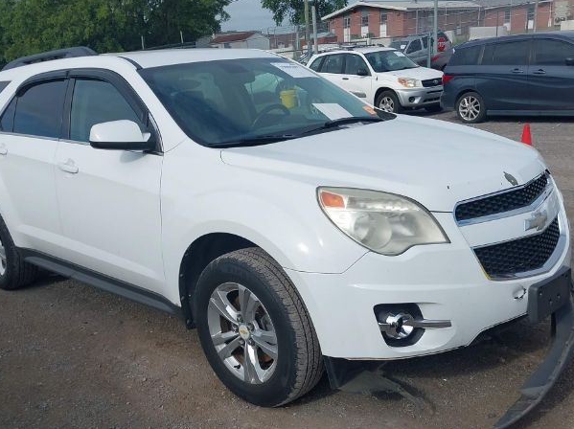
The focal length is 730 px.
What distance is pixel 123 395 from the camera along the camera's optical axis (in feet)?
13.3

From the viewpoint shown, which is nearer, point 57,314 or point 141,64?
point 141,64

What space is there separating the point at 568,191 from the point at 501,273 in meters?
5.32

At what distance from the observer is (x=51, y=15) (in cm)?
5440

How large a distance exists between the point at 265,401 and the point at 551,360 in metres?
1.41

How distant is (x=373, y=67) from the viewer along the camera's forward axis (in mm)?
16740

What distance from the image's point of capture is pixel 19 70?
558 cm

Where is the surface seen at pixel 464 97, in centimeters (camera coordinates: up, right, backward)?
(234, 354, -1483)

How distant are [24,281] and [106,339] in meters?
1.44

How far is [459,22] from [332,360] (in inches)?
1519

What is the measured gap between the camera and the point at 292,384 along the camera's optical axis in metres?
3.51

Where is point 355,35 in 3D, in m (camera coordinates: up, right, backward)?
(15.34, 5.81, -63.34)

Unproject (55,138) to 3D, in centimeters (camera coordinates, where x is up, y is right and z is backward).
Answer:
(52, -159, -492)

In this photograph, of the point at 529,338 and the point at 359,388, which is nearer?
the point at 359,388

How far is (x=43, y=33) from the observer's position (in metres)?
53.7

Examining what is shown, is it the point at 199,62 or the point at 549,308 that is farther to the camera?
the point at 199,62

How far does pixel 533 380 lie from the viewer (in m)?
3.42

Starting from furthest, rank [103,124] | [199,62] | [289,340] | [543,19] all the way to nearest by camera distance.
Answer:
[543,19] > [199,62] > [103,124] > [289,340]

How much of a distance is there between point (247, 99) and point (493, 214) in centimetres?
175

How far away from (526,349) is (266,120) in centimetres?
204

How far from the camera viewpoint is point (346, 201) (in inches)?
131

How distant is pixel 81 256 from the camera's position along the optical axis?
476cm

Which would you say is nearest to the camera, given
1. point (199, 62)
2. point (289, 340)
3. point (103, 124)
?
point (289, 340)
